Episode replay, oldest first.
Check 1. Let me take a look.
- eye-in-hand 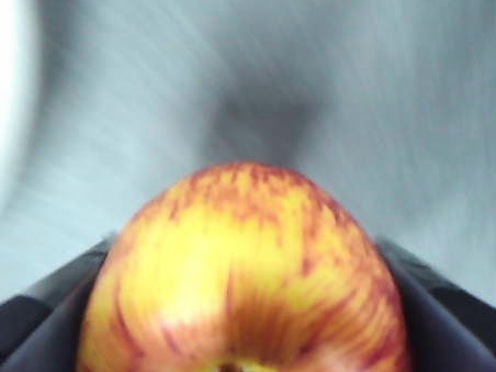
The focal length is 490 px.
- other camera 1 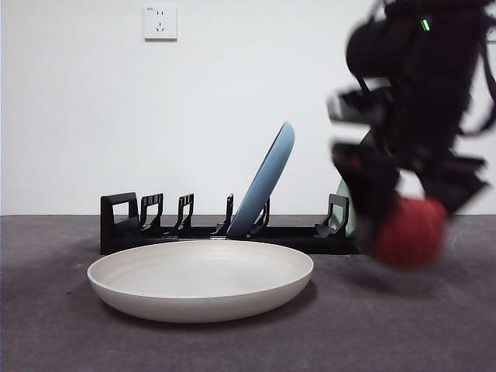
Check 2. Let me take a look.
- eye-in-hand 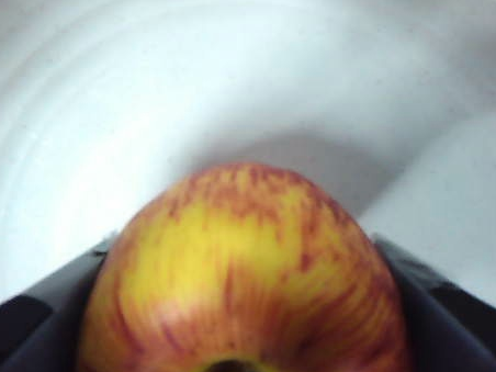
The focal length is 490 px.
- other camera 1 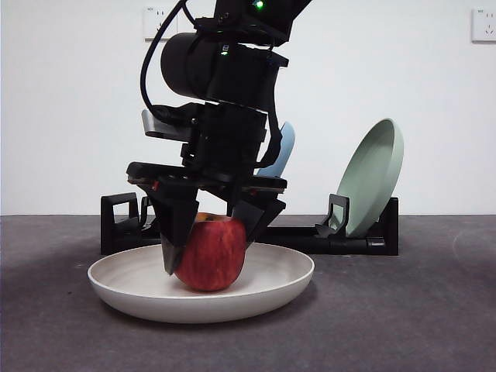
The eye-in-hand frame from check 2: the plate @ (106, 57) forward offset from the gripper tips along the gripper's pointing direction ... 1.7cm
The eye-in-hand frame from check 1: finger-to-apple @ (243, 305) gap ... 5.3cm
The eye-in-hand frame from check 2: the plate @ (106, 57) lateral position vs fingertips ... left 3.7cm
